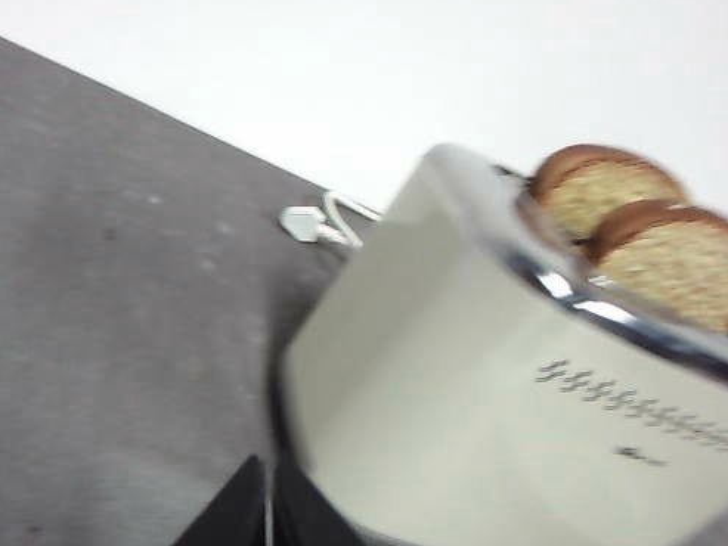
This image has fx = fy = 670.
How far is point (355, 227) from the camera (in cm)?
74.2
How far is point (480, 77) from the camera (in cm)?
74.0
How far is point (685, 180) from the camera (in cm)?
84.1
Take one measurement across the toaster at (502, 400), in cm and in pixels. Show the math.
True size ~ 24.8 cm
Opposite edges: (336, 280), (690, 536)
Size in pixels = sqrt((690 - 336)**2 + (536 - 280)**2) = 437 px
